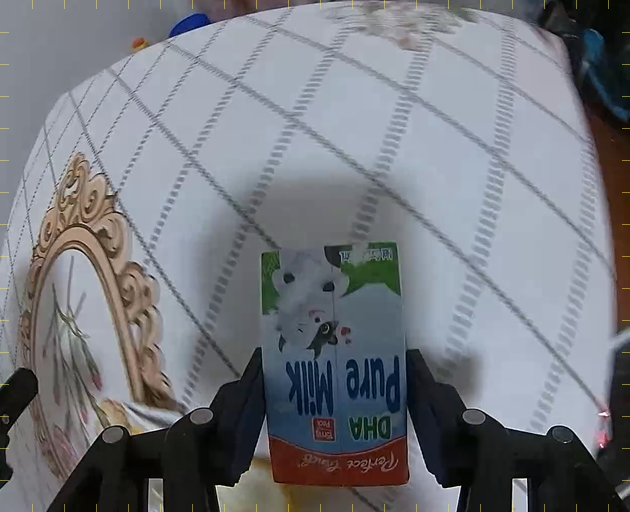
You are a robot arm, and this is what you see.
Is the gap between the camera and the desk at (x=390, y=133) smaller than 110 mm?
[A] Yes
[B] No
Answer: B
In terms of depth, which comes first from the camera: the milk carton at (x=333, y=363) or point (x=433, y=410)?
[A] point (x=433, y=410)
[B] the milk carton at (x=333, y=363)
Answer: A
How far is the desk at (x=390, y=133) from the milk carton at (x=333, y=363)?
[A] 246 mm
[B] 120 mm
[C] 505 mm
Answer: B
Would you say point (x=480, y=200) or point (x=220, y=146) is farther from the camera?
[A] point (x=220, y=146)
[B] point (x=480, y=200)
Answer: A
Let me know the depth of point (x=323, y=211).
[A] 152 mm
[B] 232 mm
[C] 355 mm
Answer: A
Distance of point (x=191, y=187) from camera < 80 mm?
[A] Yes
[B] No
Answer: B
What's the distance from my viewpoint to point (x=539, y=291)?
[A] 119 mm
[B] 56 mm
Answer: A
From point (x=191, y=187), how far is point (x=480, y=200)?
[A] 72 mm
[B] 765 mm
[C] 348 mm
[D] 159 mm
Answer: D
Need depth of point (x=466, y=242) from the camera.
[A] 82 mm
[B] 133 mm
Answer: B
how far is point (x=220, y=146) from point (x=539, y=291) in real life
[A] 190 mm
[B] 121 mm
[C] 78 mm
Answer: A
